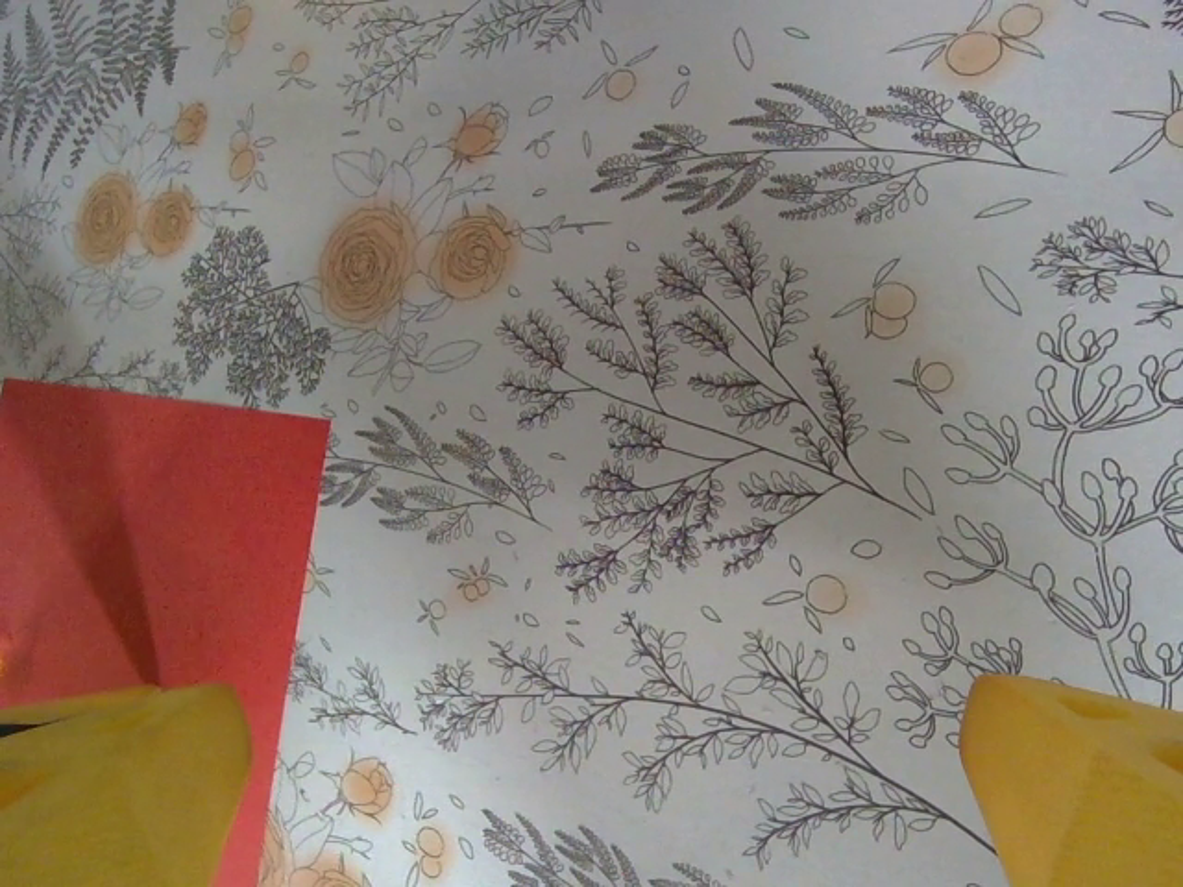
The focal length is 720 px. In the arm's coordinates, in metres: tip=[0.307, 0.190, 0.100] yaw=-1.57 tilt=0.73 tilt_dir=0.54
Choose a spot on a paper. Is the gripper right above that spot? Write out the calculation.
Paper: pixel (732, 337)
Spot straight below the gripper: (756, 647)
Offset right in the image ~ -0.001 m
Offset up in the image ~ 0.076 m
Image right, in the arm's axes = (cos(yaw), sin(yaw)) = (cos(-1.57), sin(-1.57)) = (0.001, -1.000)
Image up, in the arm's axes = (-sin(yaw), cos(yaw)) = (1.000, 0.001)
Move = offset right * image right + offset up * image up = -0.001 * (0.001, -1.000) + 0.076 * (1.000, 0.001) = (0.076, 0.001) m
Target = tip + move = (0.307, 0.190) + (0.076, 0.001) = (0.383, 0.191) m
Length of the move = sqrt(0.076**2 + 0.001**2) = 0.076 m
Lined up (within 0.02 m)? 0.076 >= 0.02, so no
